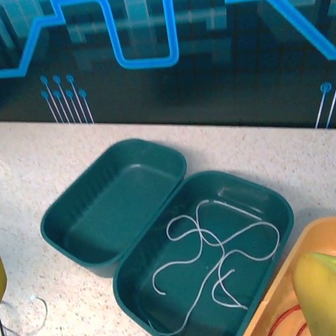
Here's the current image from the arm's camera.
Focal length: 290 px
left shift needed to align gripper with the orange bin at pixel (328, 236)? no
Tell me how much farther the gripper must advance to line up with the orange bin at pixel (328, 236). 8.8 in
